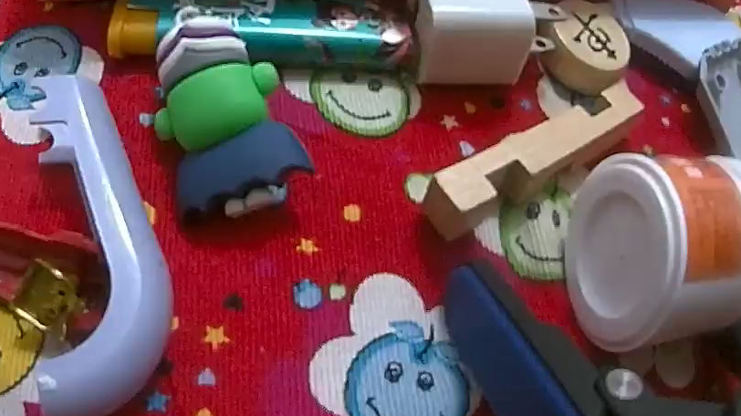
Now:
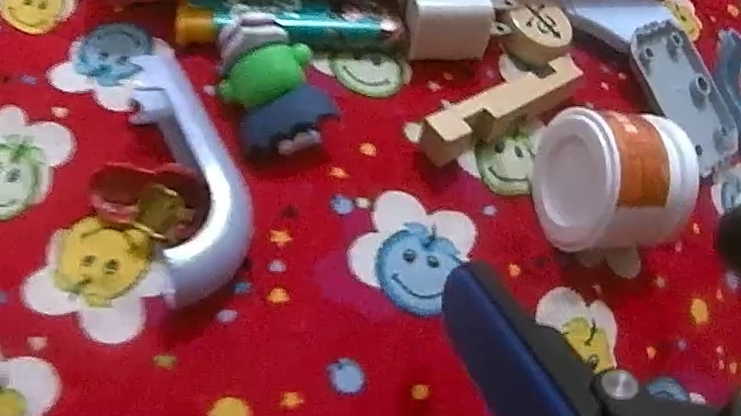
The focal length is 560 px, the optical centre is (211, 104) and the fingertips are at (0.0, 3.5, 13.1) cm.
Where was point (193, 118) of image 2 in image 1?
[106, 164]
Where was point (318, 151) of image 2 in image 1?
[282, 215]
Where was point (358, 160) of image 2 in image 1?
[336, 228]
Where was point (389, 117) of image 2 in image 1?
[385, 166]
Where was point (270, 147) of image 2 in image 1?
[213, 209]
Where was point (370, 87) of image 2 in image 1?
[362, 121]
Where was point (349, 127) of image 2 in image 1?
[329, 180]
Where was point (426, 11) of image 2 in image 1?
[444, 19]
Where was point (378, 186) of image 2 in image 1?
[360, 268]
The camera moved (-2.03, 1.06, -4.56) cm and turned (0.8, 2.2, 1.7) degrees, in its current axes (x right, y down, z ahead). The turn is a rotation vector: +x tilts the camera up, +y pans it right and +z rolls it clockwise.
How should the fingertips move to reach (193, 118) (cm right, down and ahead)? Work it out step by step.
In image 1: (106, 164)
Lens distortion: small
Corrected for the turn = (106, 164) rotated by (-0.8, -2.2, -1.7) degrees = (85, 176)
Shift in x = 85 - 193 = -108 px
Pixels from centre = 85 - 211 = -126 px
Depth = (focal length * move right - pixels from centre * move ahead) / shift = (560 * (-2.03) - (-126) * (-4.56)) / (-108) = (-1136.8 - 574.56) / (-108) = -1711.36 / (-108) = 15.8 cm
Right of the camera = (x - centre x) * depth / focal length = (193 - 211) * 15.8 / 560 = -0.5 cm
Down from the camera = (y - centre y) * depth / focal length = (118 - 104) * 15.8 / 560 = 0.4 cm
Offset = (right, down, depth) - fingertips = (-0.5, 0.4, 15.8) - (0.0, 3.5, 13.1) = (-0.5, -3.1, 2.7) cm
Between the fingers? no
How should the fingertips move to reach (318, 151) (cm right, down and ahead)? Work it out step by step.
In image 1: (282, 215)
Lens distortion: small
Corrected for the turn = (282, 215) rotated by (-0.8, -2.2, -1.7) degrees = (264, 221)
Shift in y = 221 - 151 = 70 px
Pixels from centre = 221 - 104 = 117 px
Depth = (focal length * move down - pixels from centre * move ahead) / shift = (560 * 1.06 - 117 * (-4.56)) / 70 = (593.6 - (-533.52)) / 70 = 1127.12 / 70 = 16.1 cm
Right of the camera = (x - centre x) * depth / focal length = (318 - 211) * 16.1 / 560 = 3.1 cm
Down from the camera = (y - centre y) * depth / focal length = (151 - 104) * 16.1 / 560 = 1.4 cm
Offset = (right, down, depth) - fingertips = (3.1, 1.4, 16.1) - (0.0, 3.5, 13.1) = (3.1, -2.1, 3.0) cm
Between the fingers? no
